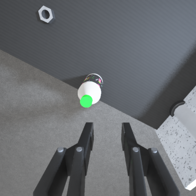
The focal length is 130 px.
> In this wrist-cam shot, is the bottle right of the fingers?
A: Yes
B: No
B: No
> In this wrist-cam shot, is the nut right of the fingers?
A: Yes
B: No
B: No
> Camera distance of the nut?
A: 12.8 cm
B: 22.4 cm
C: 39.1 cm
C: 39.1 cm
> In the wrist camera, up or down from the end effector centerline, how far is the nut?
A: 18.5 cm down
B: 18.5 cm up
B: 18.5 cm up
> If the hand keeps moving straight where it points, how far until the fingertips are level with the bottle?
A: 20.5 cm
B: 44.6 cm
A: 20.5 cm
